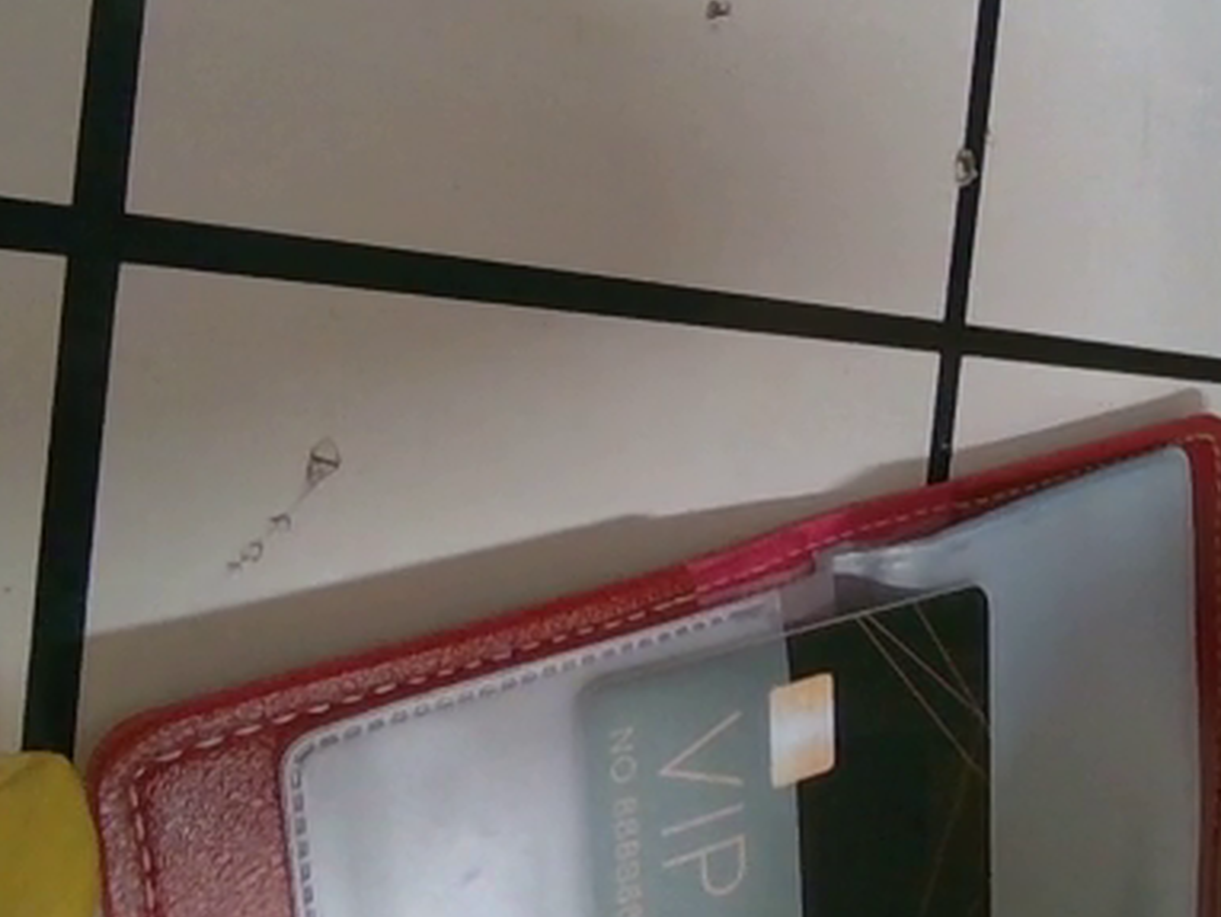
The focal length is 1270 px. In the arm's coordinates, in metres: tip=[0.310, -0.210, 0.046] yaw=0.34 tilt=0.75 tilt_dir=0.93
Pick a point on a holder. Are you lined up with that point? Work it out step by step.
Holder: pixel (449, 707)
Where the gripper would land if it went straight down: (509, 710)
Offset right in the image ≈ -0.006 m
Offset up in the image ≈ 0.001 m
Image right, in the arm's axes = (cos(yaw), sin(yaw)) = (cos(0.34), sin(0.34)) = (0.943, 0.333)
Image up, in the arm's axes = (-sin(yaw), cos(yaw)) = (-0.333, 0.943)
Move = offset right × image right + offset up × image up = -0.006 × (0.943, 0.333) + 0.001 × (-0.333, 0.943) = (-0.006, -0.001) m
New position = tip + move = (0.310, -0.210) + (-0.006, -0.001) = (0.304, -0.211) m
Length of the move = √((-0.006)² + (-0.001)²) = 0.006 m
Lined up (within 0.02 m)? 0.006 < 0.02, so yes
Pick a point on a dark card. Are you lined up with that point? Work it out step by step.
Dark card: pixel (877, 870)
Where the gripper would land if it went straight down: (509, 710)
Offset right in the image ≈ 0.044 m
Offset up in the image ≈ -0.028 m
Image right, in the arm's axes = (cos(yaw), sin(yaw)) = (cos(0.34), sin(0.34)) = (0.943, 0.333)
Image up, in the arm's axes = (-sin(yaw), cos(yaw)) = (-0.333, 0.943)
Move = offset right × image right + offset up × image up = 0.044 × (0.943, 0.333) + (-0.028) × (-0.333, 0.943) = (0.051, -0.012) m
New position = tip + move = (0.310, -0.210) + (0.051, -0.012) = (0.361, -0.222) m
Length of the move = √(0.051² + (-0.012)²) = 0.052 m
Lined up (within 0.02 m)? 0.052 ≥ 0.02, so no
